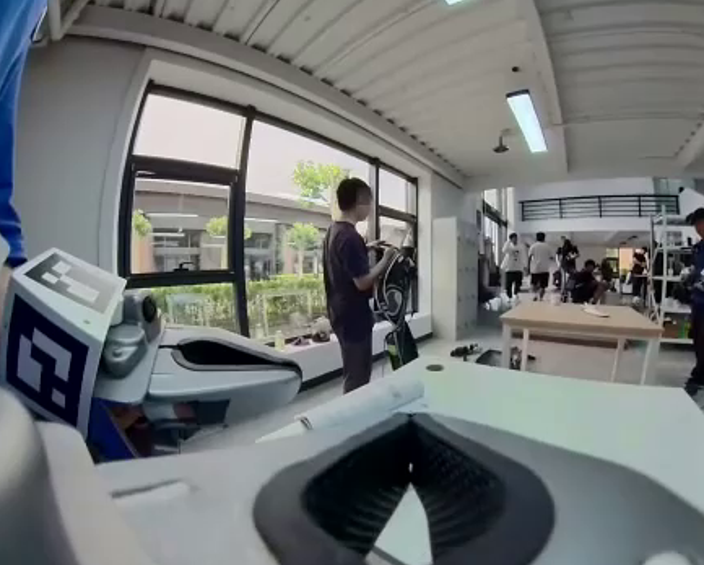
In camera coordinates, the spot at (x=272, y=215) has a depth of 2.40 m.
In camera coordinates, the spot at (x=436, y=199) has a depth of 3.64 m.
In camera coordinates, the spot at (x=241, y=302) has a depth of 2.11 m.
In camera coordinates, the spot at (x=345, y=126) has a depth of 2.43 m.
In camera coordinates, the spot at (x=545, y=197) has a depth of 3.93 m.
